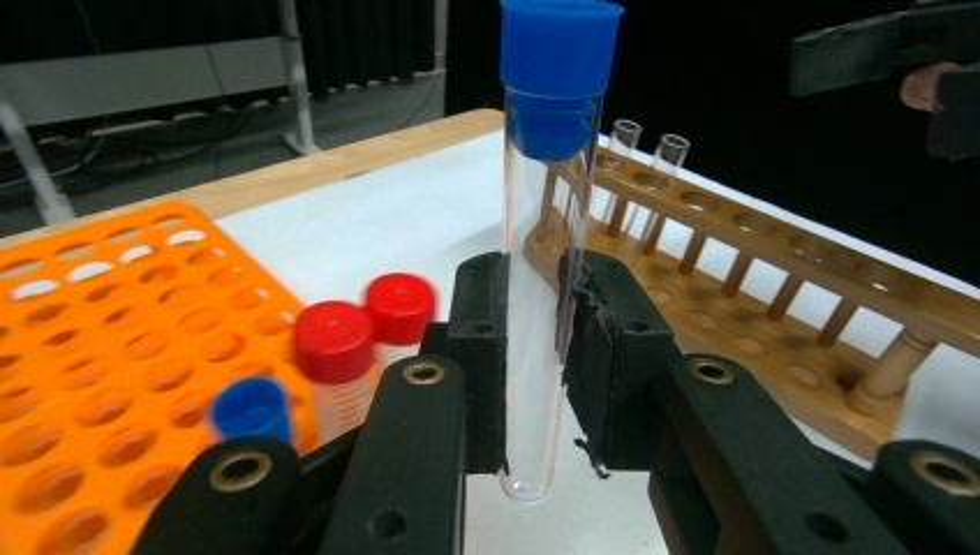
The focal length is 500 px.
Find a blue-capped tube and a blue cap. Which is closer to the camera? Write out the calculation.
Blue-capped tube: at (560, 31), depth ~ 5.4 cm
Blue cap: at (250, 410), depth ~ 10.0 cm
Compare the depths: 5.4 < 10.0
Answer: blue-capped tube
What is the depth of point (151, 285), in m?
0.24
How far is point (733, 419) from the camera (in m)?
0.06
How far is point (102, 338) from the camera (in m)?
0.21
